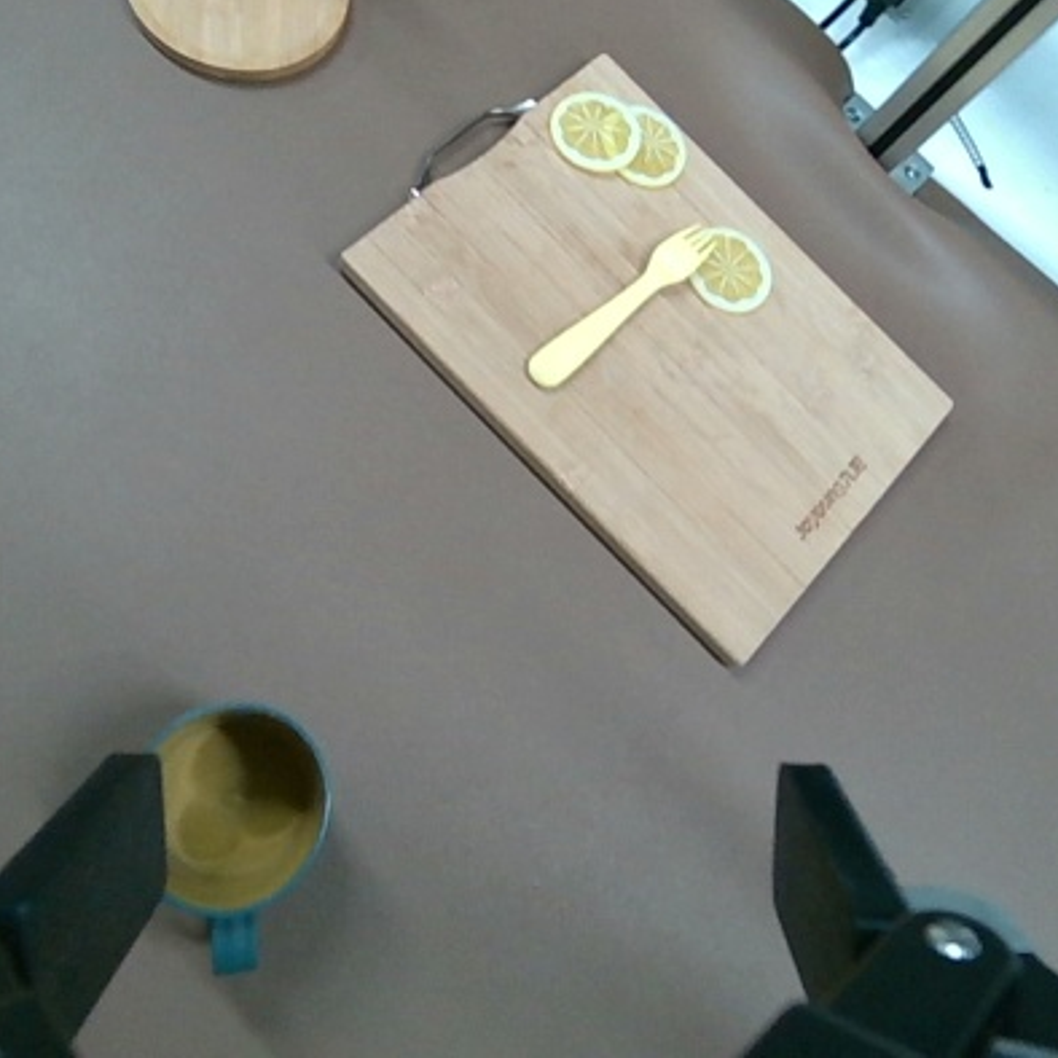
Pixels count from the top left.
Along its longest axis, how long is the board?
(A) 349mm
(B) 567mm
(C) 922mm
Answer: A
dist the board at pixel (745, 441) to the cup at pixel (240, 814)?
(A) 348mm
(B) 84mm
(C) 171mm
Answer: A
